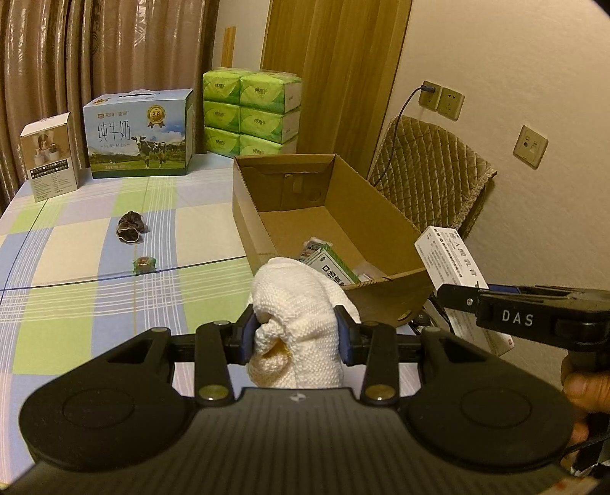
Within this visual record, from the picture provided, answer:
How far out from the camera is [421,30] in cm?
69.8

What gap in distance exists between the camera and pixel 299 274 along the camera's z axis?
5.66 inches

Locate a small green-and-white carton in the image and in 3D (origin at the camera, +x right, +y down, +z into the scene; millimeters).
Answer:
[332,267], at (41, 30, 347)

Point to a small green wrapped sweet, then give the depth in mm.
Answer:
(145,265), 408 mm

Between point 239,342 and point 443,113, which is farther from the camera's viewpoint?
point 443,113

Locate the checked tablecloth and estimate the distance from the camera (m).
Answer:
(95,267), 0.394 m

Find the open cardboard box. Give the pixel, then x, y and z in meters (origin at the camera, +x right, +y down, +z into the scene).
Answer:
[385, 213], at (0.140, -0.047, 0.443)

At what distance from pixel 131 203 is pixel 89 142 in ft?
0.727

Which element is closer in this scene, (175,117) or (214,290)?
(214,290)

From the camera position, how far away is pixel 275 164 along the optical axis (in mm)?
519

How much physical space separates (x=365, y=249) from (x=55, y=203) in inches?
28.13

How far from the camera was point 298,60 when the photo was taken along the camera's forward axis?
0.704 metres

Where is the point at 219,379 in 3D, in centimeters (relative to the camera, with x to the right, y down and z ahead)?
(-2.1, 3.6, 6.6)

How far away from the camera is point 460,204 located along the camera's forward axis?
684 mm

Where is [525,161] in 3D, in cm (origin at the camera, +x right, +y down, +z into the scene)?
(58.9, -21.1, 54.1)

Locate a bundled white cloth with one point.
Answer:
(301, 301)

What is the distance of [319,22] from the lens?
642 mm

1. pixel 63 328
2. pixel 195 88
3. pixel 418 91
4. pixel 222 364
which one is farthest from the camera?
pixel 195 88

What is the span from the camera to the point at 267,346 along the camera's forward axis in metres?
0.121

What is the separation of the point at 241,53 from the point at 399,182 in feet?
2.286

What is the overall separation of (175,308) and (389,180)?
795 millimetres

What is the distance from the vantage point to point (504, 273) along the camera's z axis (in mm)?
655

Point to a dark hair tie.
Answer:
(132,229)
